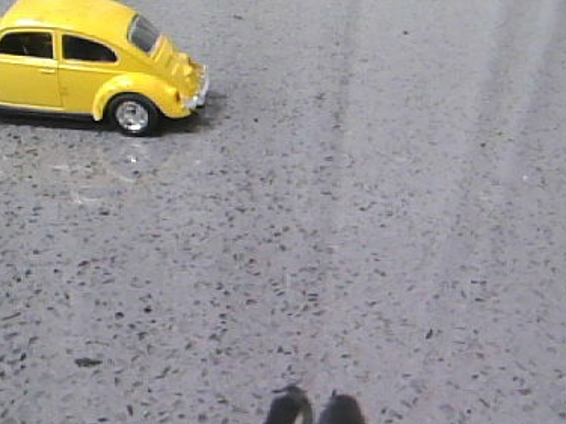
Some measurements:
the beetle at (52, 62) depth (from camera) (m): 0.27
lens-to-spot at pixel (100, 225) distance (m): 0.24
depth reading for the worktop at (506, 249) (m): 0.24
the spot at pixel (441, 346)-the spot at pixel (233, 118) closer to camera: spot at pixel (441, 346)
the spot at pixel (100, 225) ↔ the beetle at (52, 62) distance (m): 0.07
